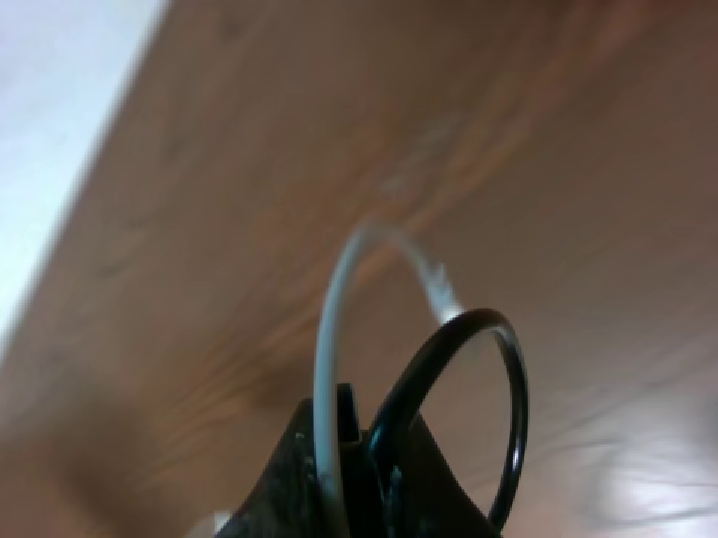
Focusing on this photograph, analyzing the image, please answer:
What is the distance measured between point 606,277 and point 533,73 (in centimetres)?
13.1

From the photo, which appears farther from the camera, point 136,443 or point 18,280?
point 18,280

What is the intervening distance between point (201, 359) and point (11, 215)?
30.6 cm

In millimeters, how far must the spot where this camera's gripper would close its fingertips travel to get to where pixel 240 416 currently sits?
407

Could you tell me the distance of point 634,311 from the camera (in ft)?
0.941

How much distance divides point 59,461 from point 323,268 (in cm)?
56.3

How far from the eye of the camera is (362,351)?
38.8cm

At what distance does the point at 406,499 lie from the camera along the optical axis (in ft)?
0.216

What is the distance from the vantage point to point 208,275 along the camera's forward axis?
0.470 m

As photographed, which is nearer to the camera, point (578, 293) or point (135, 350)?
point (578, 293)

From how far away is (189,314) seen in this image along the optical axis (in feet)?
1.611

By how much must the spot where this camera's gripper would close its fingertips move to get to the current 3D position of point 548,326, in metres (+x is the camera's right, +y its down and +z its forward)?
(0.124, 0.002, 0.218)

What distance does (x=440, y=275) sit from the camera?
13.62 inches

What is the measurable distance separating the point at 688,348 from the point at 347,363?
0.230 meters

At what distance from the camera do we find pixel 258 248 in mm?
432

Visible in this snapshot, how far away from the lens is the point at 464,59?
32.0cm

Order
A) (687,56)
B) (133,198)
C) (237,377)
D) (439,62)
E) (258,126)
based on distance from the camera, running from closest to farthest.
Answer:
(687,56) → (439,62) → (258,126) → (237,377) → (133,198)

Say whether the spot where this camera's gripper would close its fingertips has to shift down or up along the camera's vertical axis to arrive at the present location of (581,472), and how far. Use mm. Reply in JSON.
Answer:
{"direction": "down", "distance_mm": 96}

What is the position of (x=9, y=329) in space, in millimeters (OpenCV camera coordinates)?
(-530, 92, 712)

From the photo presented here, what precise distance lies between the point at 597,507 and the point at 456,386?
0.367ft

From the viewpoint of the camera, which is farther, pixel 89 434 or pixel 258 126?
pixel 89 434

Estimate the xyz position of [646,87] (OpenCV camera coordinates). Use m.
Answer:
(0.159, -0.100, 0.271)

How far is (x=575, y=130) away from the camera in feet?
0.957

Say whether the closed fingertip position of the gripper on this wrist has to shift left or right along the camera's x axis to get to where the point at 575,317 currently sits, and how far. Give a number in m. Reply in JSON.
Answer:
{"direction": "right", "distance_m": 0.137}

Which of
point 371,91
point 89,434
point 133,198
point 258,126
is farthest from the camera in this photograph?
point 89,434

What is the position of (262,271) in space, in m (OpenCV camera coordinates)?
(-0.087, 0.002, 0.433)

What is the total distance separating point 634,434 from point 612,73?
0.211 m
